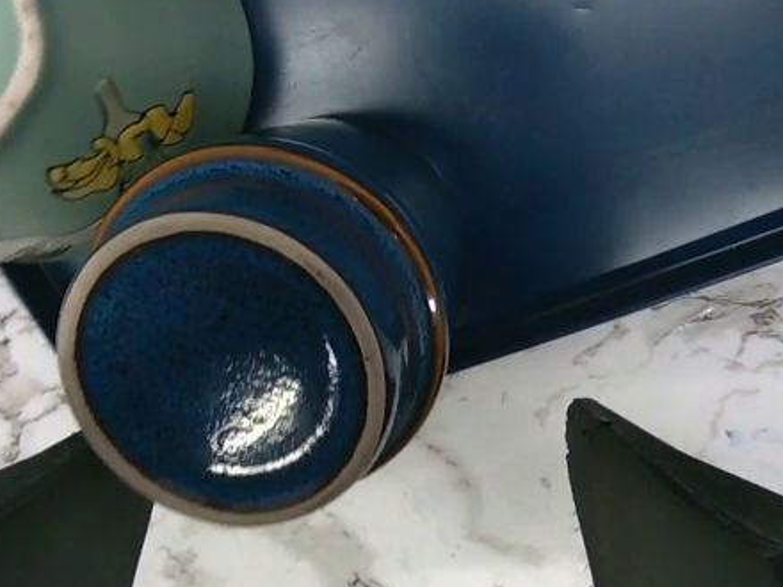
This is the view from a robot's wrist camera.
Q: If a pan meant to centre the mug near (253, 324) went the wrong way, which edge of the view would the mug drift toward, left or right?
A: left
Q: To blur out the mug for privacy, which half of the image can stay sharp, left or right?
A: right
